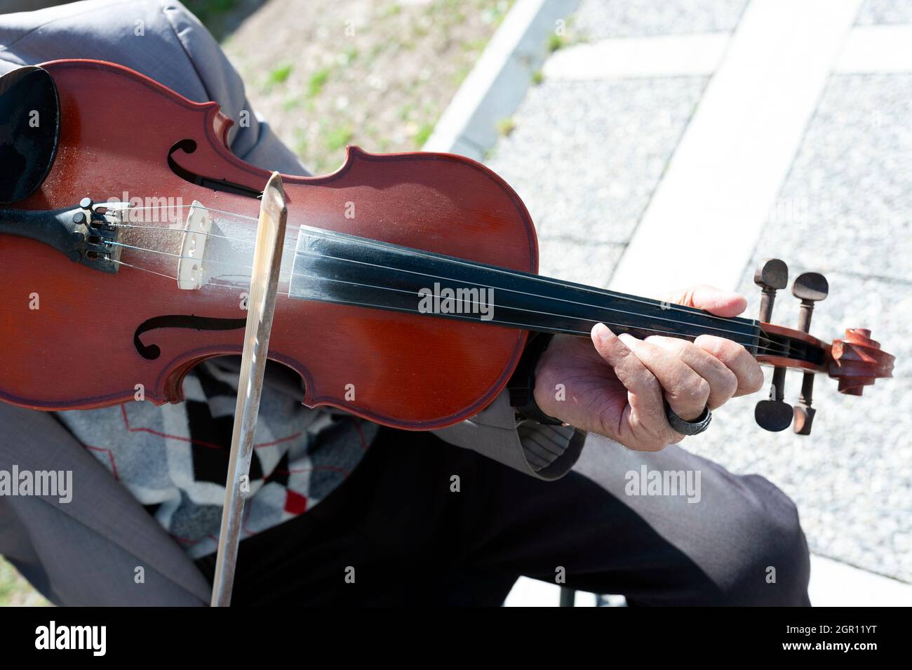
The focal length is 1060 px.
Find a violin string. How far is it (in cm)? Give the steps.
Pixel: (471, 264)
Edge pixels: (116, 223), (790, 346)
Size in pixels = sqrt((790 - 116)**2 + (346 - 223)**2) = 685 px
Actual size ~ 39.7 cm
Distance = focal length * actual size / size in pixels = 1060 * 39.7 / 685 = 61.4 cm
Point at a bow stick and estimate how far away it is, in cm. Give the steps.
Pixel: (252, 380)
Edge pixels: (219, 606), (277, 172)
Size in pixels = sqrt((277 - 219)**2 + (606 - 172)**2) = 438 px
Actual size ~ 20.1 cm
Distance = focal length * actual size / size in pixels = 1060 * 20.1 / 438 = 48.6 cm
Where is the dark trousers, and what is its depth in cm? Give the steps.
Pixel: (525, 533)
Edge pixels: (201, 560), (799, 533)
Size in pixels = sqrt((799 - 201)**2 + (560 - 533)**2) = 599 px
Actual size ~ 39.3 cm
Distance = focal length * actual size / size in pixels = 1060 * 39.3 / 599 = 69.5 cm
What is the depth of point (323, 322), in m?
0.62
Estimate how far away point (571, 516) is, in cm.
69.1
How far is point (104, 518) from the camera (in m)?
0.64
